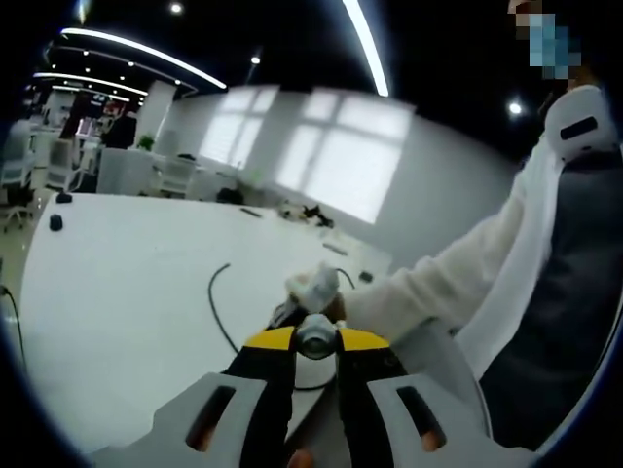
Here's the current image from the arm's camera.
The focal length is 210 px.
quick q: the spot at (399, 158) under 5 m from the cam? (Y/N)
Y
Please estimate how far the spot at (382, 214) lies from the spot at (363, 208). Tell me briefly.
They're about 0.24 m apart.
What's the range from the camera to the spot at (473, 163)? Tell me briefly.
The camera is 1.88 m from the spot at (473, 163).
What's the depth to the spot at (382, 214)? Tell me briefly.
Close to 2.41 m.
Checking: how far is the spot at (438, 229) from my camera right now? Tell me briefly.
Depth: 2.14 m.
How far away does the spot at (363, 208) sit from the point where this was shot? Tell me briefly.
Looks like 2.49 m.
i need the depth for the spot at (211, 136)
Tell me briefly.
It's about 3.45 m away.
